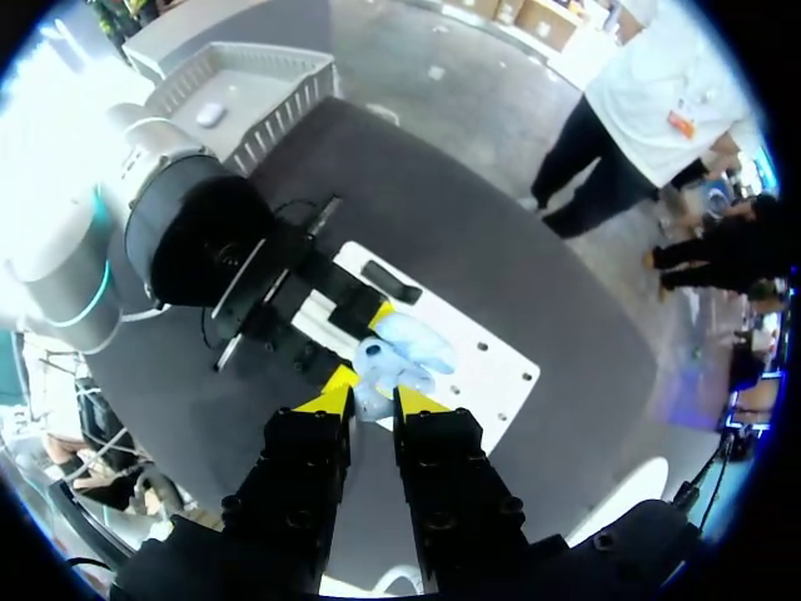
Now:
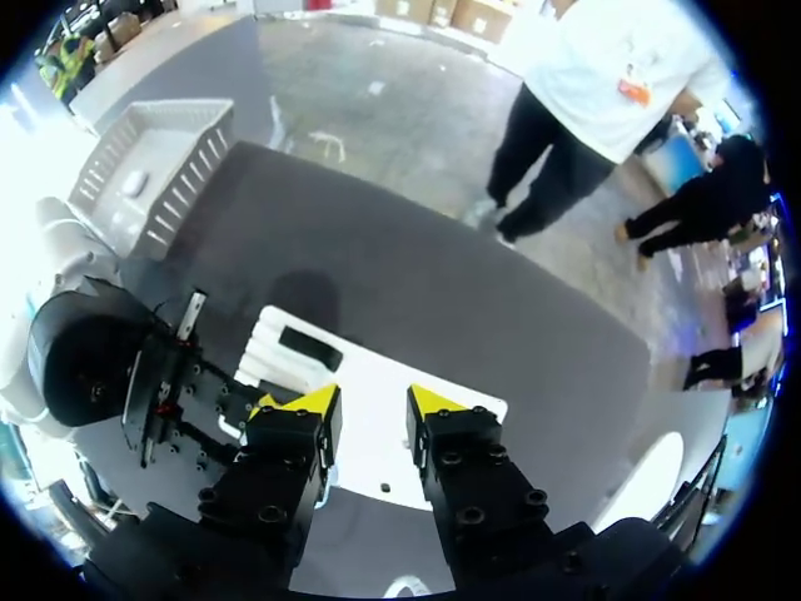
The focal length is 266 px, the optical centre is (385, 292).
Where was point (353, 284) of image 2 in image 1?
[430, 237]
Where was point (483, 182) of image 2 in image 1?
[529, 181]
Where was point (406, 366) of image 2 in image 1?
[465, 316]
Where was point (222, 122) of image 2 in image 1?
[321, 73]
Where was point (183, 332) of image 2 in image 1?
[312, 229]
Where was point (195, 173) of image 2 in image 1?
[288, 113]
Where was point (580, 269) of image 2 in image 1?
[604, 284]
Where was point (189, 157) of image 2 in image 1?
[289, 96]
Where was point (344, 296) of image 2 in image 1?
[421, 245]
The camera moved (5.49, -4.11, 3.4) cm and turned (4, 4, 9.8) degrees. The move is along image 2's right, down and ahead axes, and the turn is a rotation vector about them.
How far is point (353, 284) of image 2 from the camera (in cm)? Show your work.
Match in image 1: (430, 237)
Lens distortion: small
With the camera's turn undone = (430, 237) rotated by (-4, -4, -9.8) degrees = (403, 251)
Shift in x = 403 - 353 = 50 px
Pixels from centre = 403 - 385 = 18 px
Depth = (focal length · move right - pixels from centre · move ahead) / shift = (266 · 5.49 - 18 · 3.4) / 50 = (1460.34 - 61.2) / 50 = 1399.14 / 50 = 28.0 cm
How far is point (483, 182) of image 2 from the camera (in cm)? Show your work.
Match in image 1: (529, 181)
Lens distortion: too large to triangulate
Estimated depth ≈ 118.0 cm
